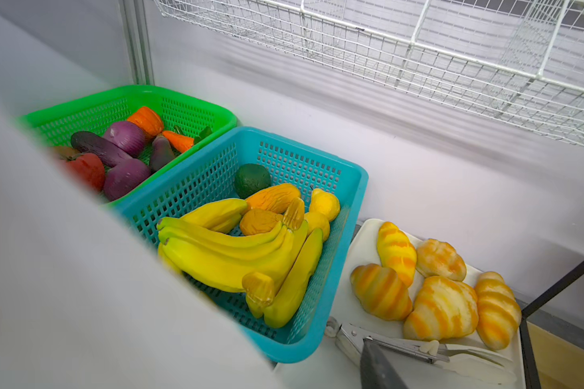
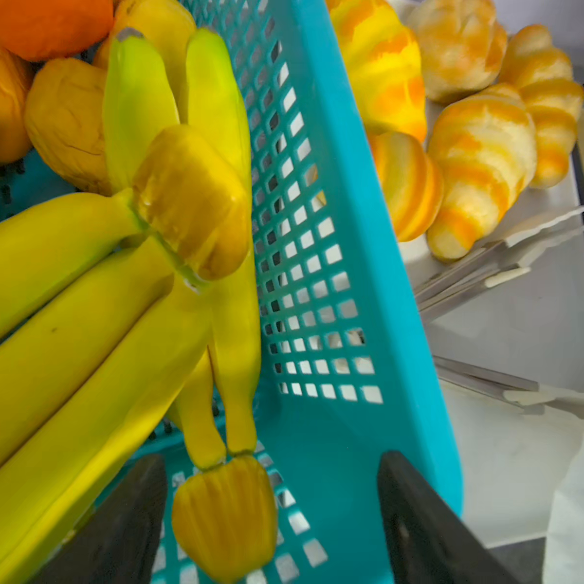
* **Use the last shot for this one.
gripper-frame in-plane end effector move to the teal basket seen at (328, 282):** 2.8 cm to the right / 2.9 cm up
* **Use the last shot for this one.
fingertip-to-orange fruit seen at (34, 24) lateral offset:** 10.2 cm to the left
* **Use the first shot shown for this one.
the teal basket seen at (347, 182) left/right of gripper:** Right
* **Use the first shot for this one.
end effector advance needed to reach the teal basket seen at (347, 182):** 39.1 cm
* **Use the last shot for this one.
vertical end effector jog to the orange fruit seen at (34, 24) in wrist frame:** 12.1 cm up
